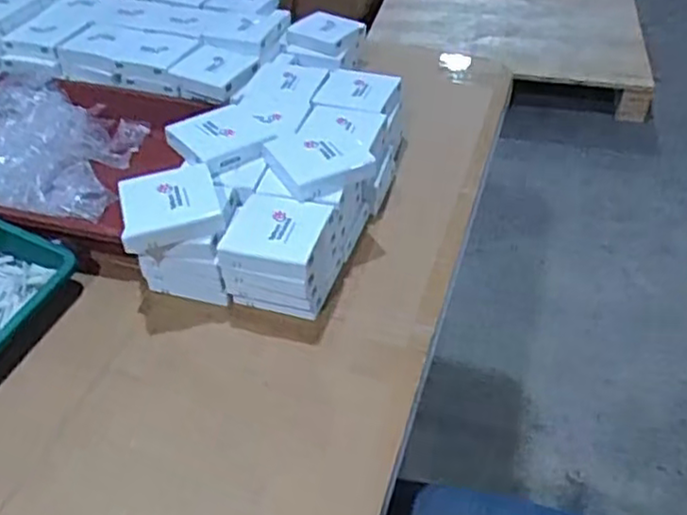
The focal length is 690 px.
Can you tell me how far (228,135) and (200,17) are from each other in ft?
1.124

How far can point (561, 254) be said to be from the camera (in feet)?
6.032

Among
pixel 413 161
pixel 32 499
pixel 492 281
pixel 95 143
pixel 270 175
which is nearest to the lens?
pixel 32 499

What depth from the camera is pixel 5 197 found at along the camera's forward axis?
736 mm

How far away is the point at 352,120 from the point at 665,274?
1.336 meters

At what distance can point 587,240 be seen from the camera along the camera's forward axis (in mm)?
1882

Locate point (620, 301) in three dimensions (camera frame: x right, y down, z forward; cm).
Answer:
(68.1, 10.8, 170.8)

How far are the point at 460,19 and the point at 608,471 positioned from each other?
1805 millimetres

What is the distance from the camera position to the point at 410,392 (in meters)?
0.598

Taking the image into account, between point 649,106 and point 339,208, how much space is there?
2165 mm

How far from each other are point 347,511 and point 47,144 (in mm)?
555

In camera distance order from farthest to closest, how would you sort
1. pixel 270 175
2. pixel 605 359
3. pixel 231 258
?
pixel 605 359
pixel 270 175
pixel 231 258

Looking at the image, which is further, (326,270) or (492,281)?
(492,281)

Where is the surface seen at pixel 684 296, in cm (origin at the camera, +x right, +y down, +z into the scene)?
(85.5, 9.8, 174.3)

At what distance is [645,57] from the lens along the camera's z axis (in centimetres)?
256.3

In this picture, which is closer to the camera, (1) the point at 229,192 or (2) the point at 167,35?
(1) the point at 229,192

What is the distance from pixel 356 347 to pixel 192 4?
25.03 inches

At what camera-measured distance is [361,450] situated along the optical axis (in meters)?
0.554

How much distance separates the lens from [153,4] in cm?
101.8

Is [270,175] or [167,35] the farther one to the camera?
[167,35]

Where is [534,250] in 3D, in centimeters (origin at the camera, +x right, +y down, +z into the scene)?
(50.9, -1.9, 184.8)

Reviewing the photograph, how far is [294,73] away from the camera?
0.868 m

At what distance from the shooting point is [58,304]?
693 mm
